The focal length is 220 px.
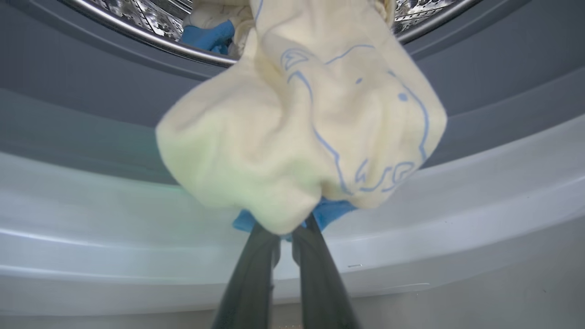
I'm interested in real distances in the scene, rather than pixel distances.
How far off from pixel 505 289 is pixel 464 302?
104 millimetres

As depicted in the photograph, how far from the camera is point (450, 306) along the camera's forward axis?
1.157 feet

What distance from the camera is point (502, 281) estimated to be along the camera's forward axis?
393 millimetres

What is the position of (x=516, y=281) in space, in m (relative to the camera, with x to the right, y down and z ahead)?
(0.430, 0.231, 0.398)

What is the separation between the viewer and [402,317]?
0.332 meters

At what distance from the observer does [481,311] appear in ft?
1.162

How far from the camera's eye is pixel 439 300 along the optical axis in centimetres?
35.6

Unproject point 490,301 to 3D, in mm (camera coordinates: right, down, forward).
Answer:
(348, 246, 367)

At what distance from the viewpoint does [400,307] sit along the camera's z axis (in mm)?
341

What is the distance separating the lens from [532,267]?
1.383 feet

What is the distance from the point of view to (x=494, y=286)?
1.264 feet

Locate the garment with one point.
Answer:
(283, 136)
